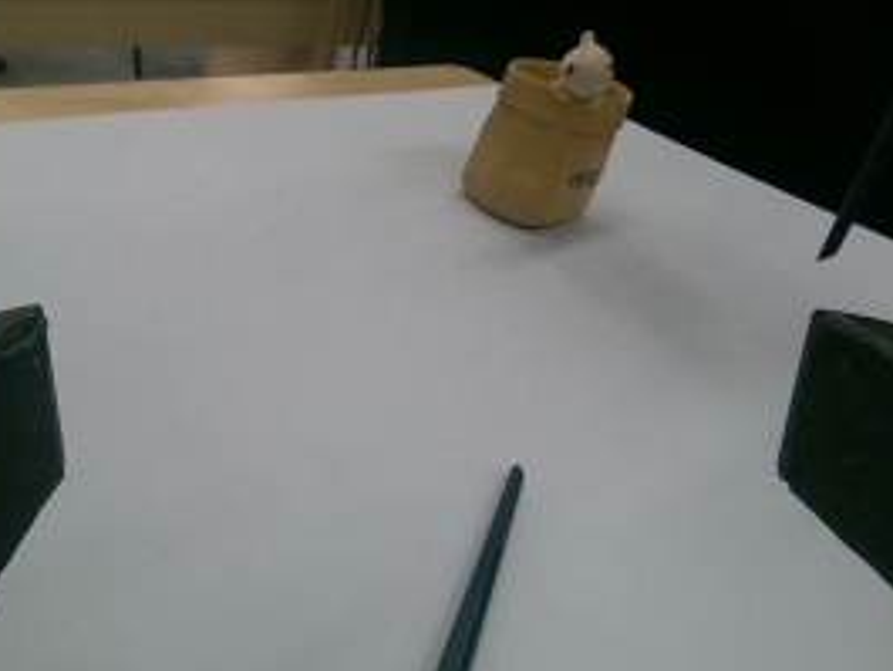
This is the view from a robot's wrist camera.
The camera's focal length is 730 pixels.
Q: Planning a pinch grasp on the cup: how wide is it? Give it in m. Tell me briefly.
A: Just about 0.070 meters.
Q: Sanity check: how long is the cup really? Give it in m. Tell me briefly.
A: My estimate is 0.104 meters.
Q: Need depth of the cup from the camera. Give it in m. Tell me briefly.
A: Around 0.395 meters.
